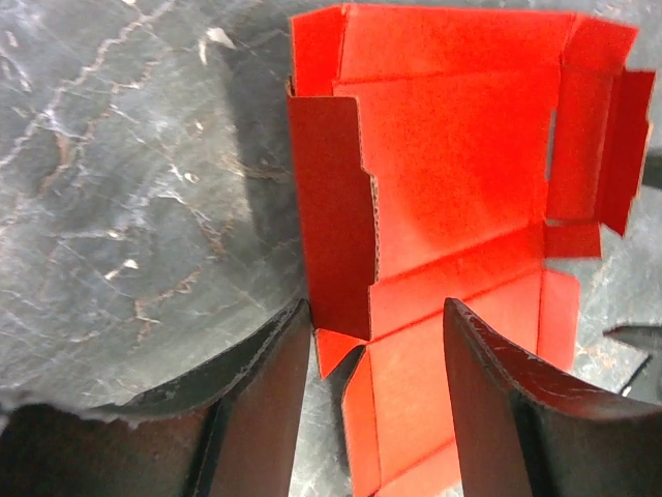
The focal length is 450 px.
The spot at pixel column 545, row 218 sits 21.9 centimeters from the camera.
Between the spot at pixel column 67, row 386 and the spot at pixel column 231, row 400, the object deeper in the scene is the spot at pixel column 67, row 386.
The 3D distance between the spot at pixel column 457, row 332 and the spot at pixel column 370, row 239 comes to 3.7 centimeters.
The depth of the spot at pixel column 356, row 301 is 14.3 centimeters.
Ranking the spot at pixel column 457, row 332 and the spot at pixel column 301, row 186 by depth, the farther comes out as the spot at pixel column 301, row 186.
